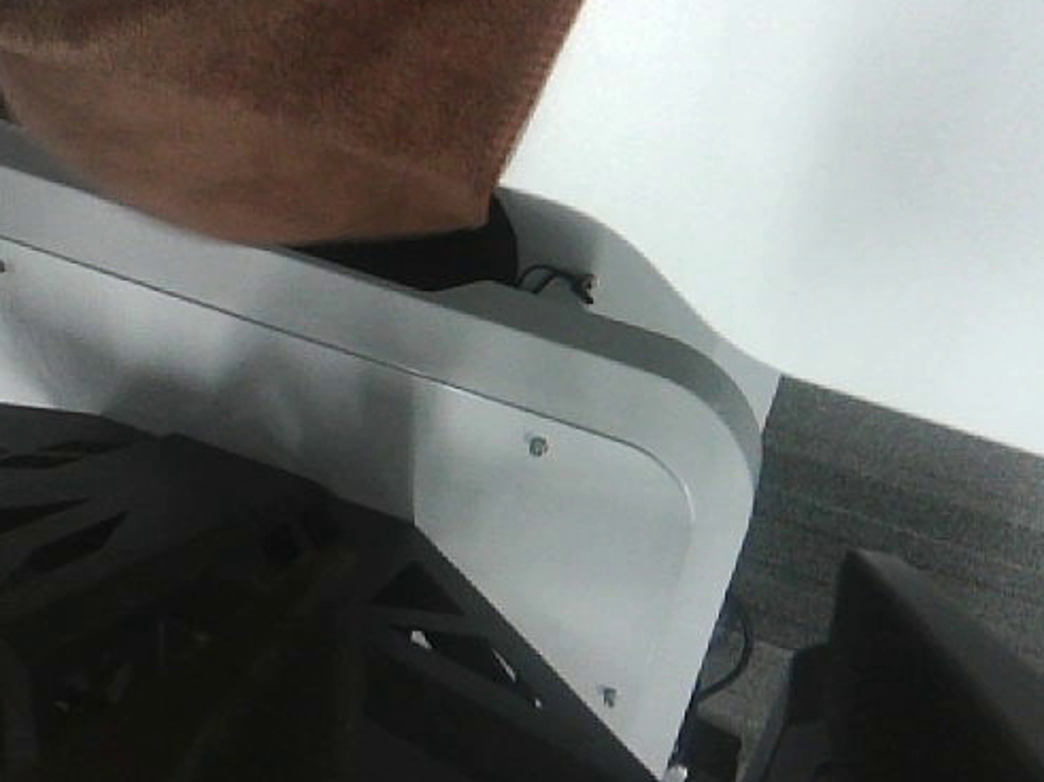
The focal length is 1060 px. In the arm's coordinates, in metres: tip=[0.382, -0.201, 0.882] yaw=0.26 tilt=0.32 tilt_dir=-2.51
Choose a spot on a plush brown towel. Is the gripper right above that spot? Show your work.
Plush brown towel: at (264, 62)
Spot straight below the gripper: (765, 226)
Gap right in the picture ~ -0.117 m
Gap up in the picture ~ 0.028 m
Picture right, in the arm's axes = (cos(yaw), sin(yaw)) = (cos(0.26), sin(0.26)) = (0.966, 0.257)
Picture up, in the arm's axes = (-sin(yaw), cos(yaw)) = (-0.257, 0.966)
Move = gap right * picture right + gap up * picture up = -0.117 * (0.966, 0.257) + 0.028 * (-0.257, 0.966) = (-0.120, -0.003) m
New position = tip + move = (0.382, -0.201) + (-0.120, -0.003) = (0.262, -0.204) m
Length of the move = sqrt((-0.120)**2 + (-0.003)**2) = 0.120 m
Lined up (within 0.02 m)? 0.120 >= 0.02, so no
